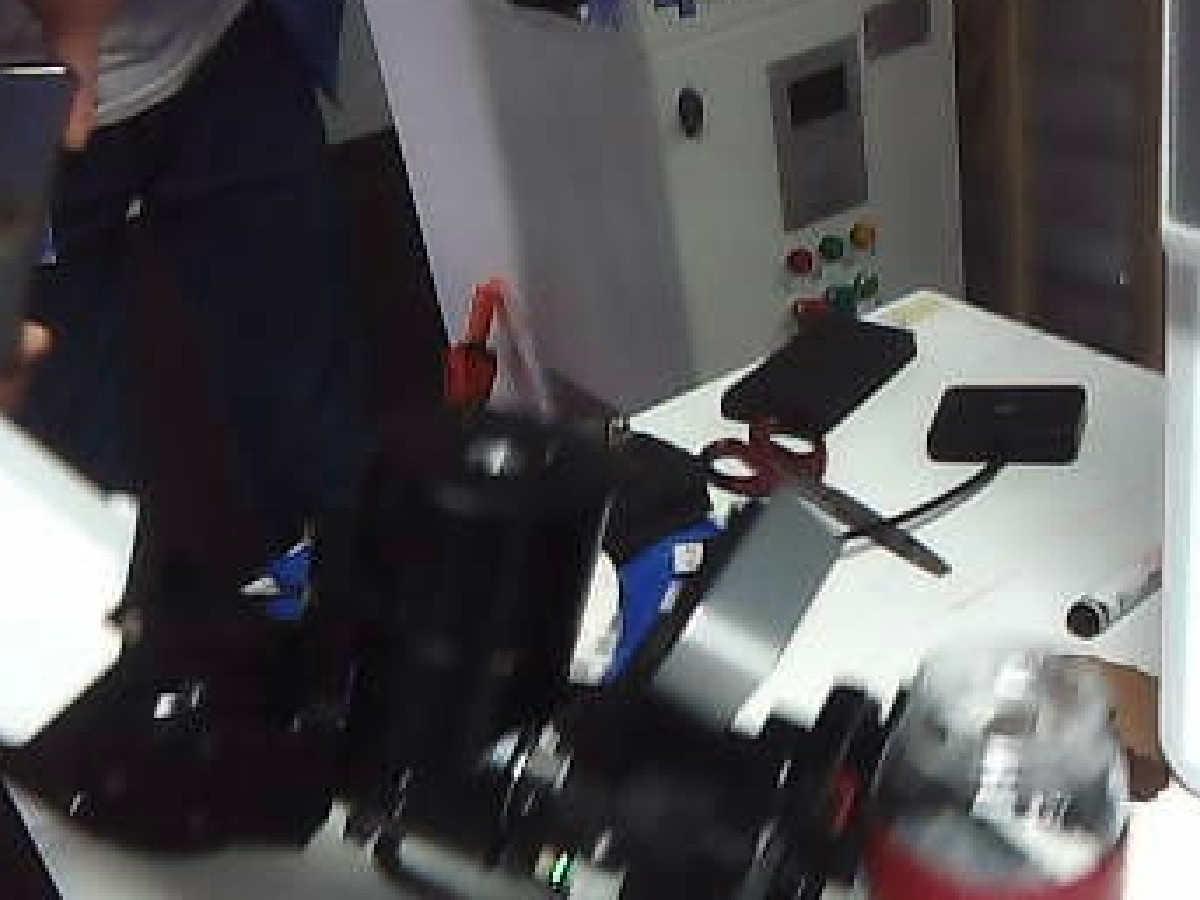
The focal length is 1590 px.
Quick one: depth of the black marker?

The camera is 67.9 cm from the black marker.

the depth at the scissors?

The depth is 84.1 cm.

